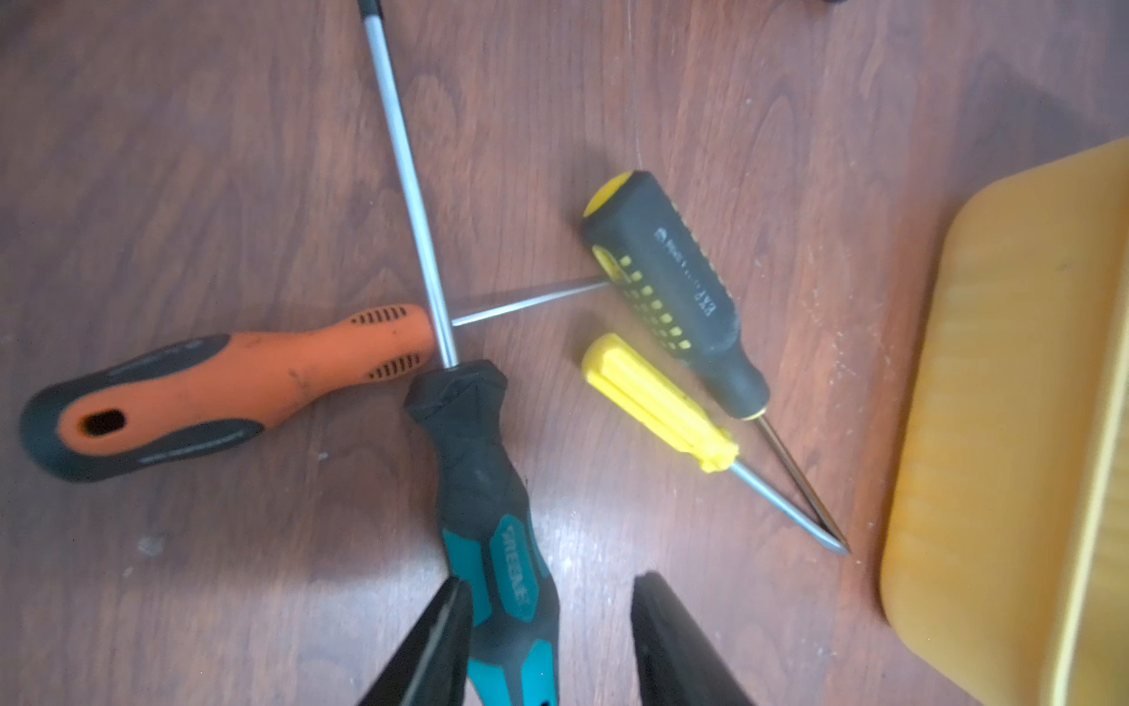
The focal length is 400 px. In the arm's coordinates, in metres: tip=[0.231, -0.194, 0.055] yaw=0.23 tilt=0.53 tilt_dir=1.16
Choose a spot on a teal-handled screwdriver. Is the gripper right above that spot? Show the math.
Teal-handled screwdriver: pixel (488, 519)
Spot straight below the gripper: (535, 552)
Offset right in the image ≈ -0.013 m
Offset up in the image ≈ 0.011 m
Image right, in the arm's axes = (cos(yaw), sin(yaw)) = (cos(0.23), sin(0.23)) = (0.974, 0.228)
Image up, in the arm's axes = (-sin(yaw), cos(yaw)) = (-0.228, 0.974)
Move = offset right × image right + offset up × image up = -0.013 × (0.974, 0.228) + 0.011 × (-0.228, 0.974) = (-0.015, 0.008) m
Target = tip + move = (0.231, -0.194) + (-0.015, 0.008) = (0.216, -0.186) m
Length of the move = √((-0.015)² + 0.008²) = 0.017 m
Lined up (within 0.02 m)? 0.017 < 0.02, so yes
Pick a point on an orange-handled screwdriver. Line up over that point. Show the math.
Orange-handled screwdriver: pixel (244, 392)
Spot straight below the gripper: (535, 552)
Offset right in the image ≈ -0.069 m
Offset up in the image ≈ 0.045 m
Image right, in the arm's axes = (cos(yaw), sin(yaw)) = (cos(0.23), sin(0.23)) = (0.974, 0.228)
Image up, in the arm's axes = (-sin(yaw), cos(yaw)) = (-0.228, 0.974)
Move = offset right × image right + offset up × image up = -0.069 × (0.974, 0.228) + 0.045 × (-0.228, 0.974) = (-0.077, 0.028) m
Target = tip + move = (0.231, -0.194) + (-0.077, 0.028) = (0.154, -0.166) m
Length of the move = √((-0.077)² + 0.028²) = 0.082 m
Lined up before the move (within 0.02 m)? 0.082 ≥ 0.02, so no
